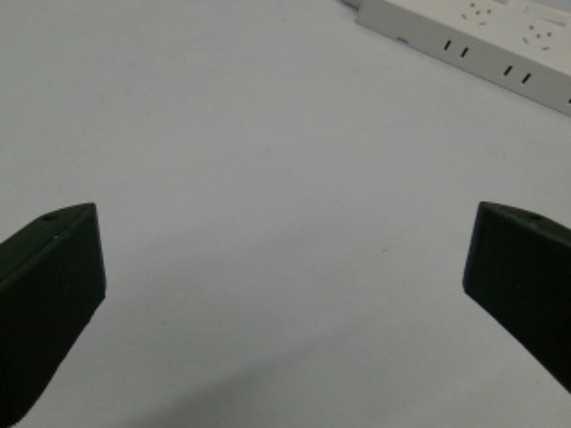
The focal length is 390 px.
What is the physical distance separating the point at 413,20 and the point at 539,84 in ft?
0.316

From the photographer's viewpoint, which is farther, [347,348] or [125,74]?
[125,74]

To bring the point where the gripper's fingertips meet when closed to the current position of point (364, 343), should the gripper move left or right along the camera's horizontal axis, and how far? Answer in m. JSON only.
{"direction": "right", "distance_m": 0.030}

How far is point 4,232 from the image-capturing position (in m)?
0.155

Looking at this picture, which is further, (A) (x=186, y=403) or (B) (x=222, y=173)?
(B) (x=222, y=173)

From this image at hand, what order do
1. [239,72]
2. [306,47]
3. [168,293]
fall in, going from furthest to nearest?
[306,47]
[239,72]
[168,293]

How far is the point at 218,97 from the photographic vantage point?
229 millimetres

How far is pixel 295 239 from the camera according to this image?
0.180 meters

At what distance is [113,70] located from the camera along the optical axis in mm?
227

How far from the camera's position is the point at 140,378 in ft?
0.441

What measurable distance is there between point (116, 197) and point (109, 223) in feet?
0.049

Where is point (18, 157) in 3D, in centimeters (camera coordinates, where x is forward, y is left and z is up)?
(17.8, 12.9, 2.7)

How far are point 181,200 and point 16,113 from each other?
105mm

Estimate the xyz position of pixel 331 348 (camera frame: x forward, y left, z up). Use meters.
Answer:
(0.154, -0.018, -0.053)

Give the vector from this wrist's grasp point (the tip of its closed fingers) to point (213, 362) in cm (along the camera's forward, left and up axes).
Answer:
(3.0, 2.9, -5.3)

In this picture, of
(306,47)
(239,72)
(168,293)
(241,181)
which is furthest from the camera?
(306,47)

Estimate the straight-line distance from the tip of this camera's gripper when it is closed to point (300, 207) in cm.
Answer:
8.0

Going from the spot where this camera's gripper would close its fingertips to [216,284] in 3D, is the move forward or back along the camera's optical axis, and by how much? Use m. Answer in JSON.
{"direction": "forward", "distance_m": 0.048}

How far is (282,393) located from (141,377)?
0.051 meters

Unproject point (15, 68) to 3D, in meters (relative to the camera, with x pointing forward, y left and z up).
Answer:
(0.213, 0.157, 0.085)

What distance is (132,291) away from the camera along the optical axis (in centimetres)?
15.2

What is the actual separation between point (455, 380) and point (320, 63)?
206mm

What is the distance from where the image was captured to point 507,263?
90 mm

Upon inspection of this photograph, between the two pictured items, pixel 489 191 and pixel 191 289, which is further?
pixel 489 191

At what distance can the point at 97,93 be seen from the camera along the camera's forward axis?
0.699 ft

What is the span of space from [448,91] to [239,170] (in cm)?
16.4

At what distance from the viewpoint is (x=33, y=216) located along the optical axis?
0.162 m
